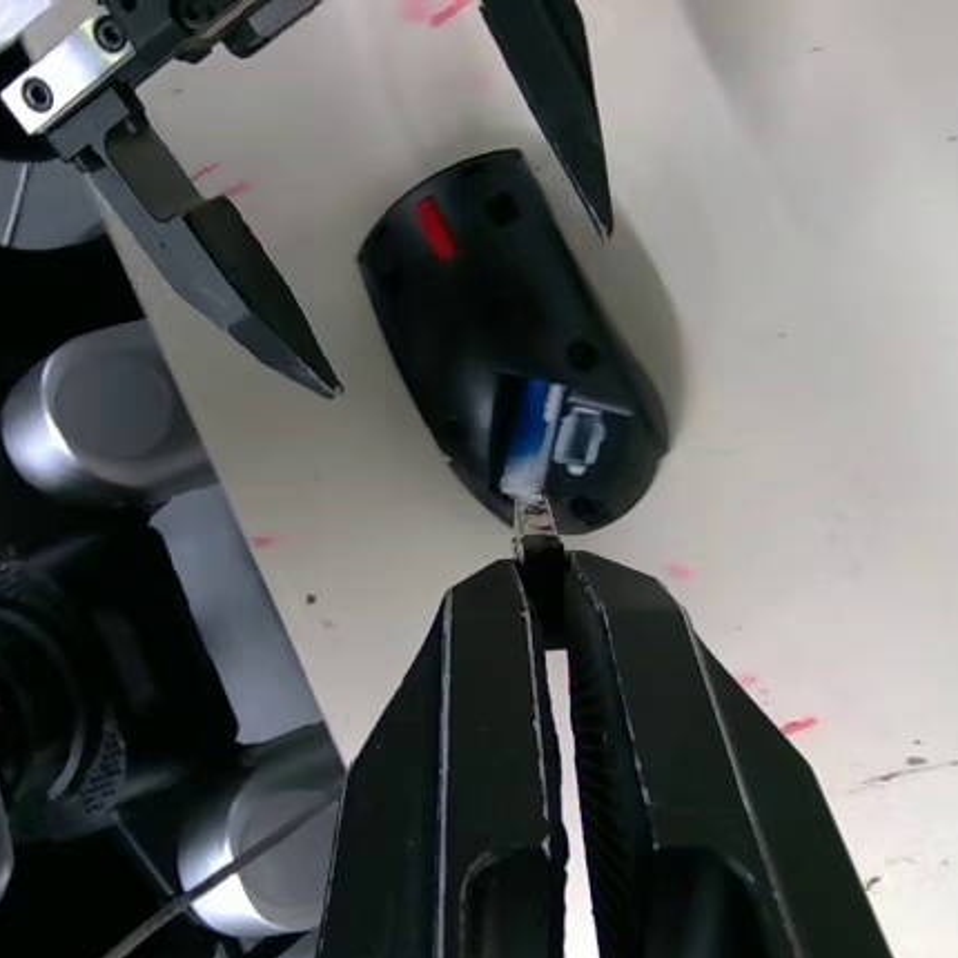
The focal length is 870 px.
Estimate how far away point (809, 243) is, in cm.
21.9
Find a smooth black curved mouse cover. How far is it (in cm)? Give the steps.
Pixel: (533, 395)
Edge pixels: (417, 188), (605, 522)
Apparent size = sqrt((605 - 417)**2 + (522 - 188)**2) = 383 px
True size ~ 10.3 cm
Distance from the camera = focal length * true size / apparent size = 870 * 10.3 / 383 = 23.4 cm
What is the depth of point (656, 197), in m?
0.230
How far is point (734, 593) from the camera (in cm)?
23.7
